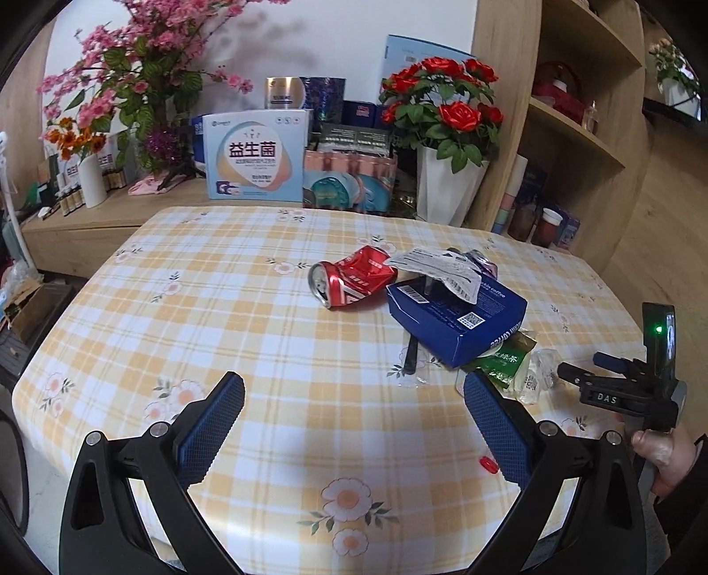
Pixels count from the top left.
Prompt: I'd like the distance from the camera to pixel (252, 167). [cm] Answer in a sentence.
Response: From the lens, pixel (252, 167) is about 58.8 centimeters away.

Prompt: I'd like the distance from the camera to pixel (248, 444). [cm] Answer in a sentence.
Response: From the lens, pixel (248, 444) is about 19.4 centimeters away.

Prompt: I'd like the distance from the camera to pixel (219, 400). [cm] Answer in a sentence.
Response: From the lens, pixel (219, 400) is about 8.4 centimeters away.

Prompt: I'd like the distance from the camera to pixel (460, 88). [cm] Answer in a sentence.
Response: From the lens, pixel (460, 88) is about 37.8 centimeters away.

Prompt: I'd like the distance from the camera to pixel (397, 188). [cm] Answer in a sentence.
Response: From the lens, pixel (397, 188) is about 79.1 centimeters away.

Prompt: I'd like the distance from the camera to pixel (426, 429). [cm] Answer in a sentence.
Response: From the lens, pixel (426, 429) is about 22.5 centimeters away.

